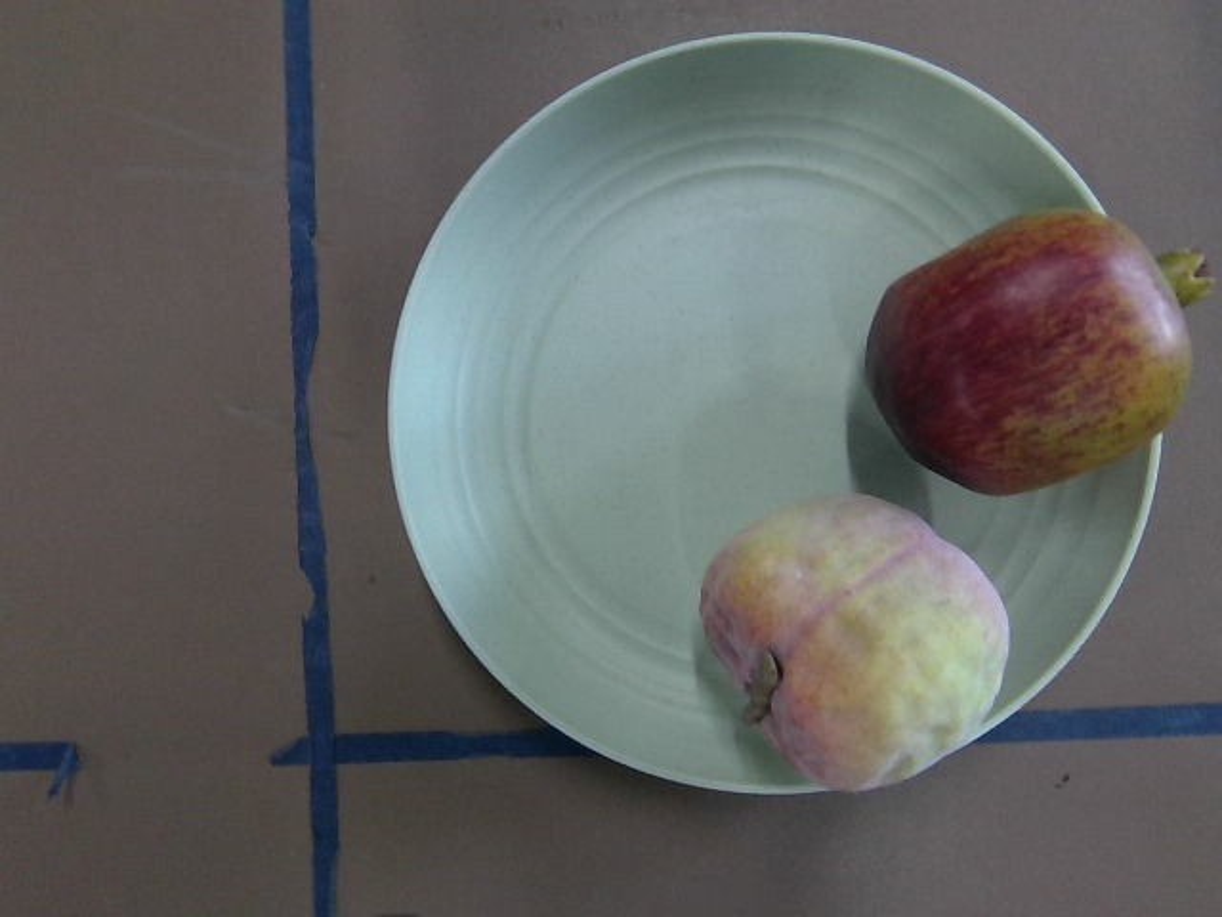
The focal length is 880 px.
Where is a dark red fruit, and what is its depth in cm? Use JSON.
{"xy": [1032, 356], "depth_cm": 21.5}
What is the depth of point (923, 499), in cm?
28.4
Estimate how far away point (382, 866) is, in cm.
30.3
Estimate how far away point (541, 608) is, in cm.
28.4
